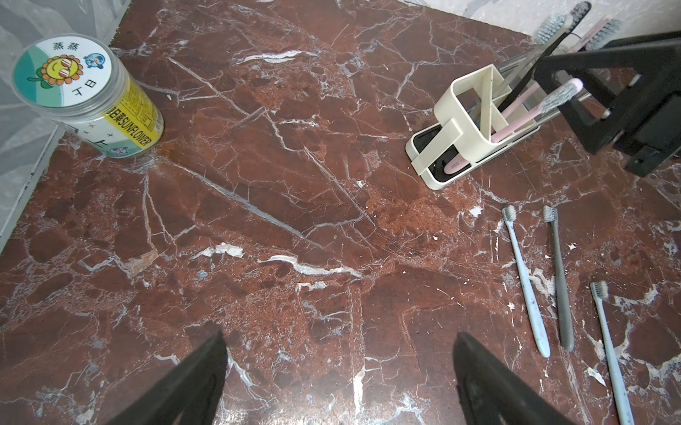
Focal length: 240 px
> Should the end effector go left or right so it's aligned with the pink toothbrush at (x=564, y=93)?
right
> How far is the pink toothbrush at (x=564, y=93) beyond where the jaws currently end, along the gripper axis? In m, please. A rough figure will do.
0.14 metres
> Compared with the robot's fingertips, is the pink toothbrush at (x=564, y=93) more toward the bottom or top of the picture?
top
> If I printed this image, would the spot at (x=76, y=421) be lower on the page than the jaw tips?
yes
